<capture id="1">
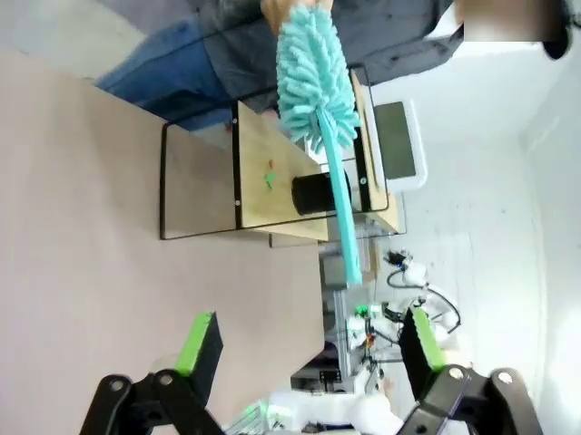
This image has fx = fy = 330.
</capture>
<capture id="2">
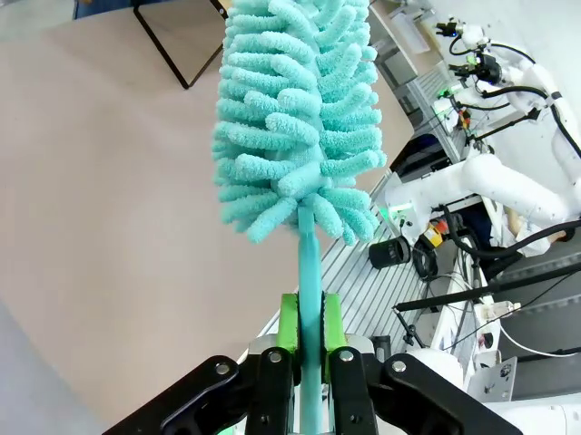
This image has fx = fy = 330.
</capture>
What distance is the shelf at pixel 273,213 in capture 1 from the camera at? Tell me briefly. Approximately 1.8 feet.
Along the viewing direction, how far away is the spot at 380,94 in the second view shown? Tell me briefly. 3.3 feet or so.
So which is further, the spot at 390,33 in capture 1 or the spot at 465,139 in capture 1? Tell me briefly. Probably the spot at 465,139 in capture 1.
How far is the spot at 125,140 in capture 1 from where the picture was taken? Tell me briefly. Roughly 1.5 feet.
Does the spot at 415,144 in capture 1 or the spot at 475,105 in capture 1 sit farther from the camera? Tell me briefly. Probably the spot at 475,105 in capture 1.
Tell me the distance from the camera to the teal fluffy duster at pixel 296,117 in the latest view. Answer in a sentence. I'd say 0.4 feet.
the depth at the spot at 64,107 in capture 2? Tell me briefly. Depth: 1.2 feet.
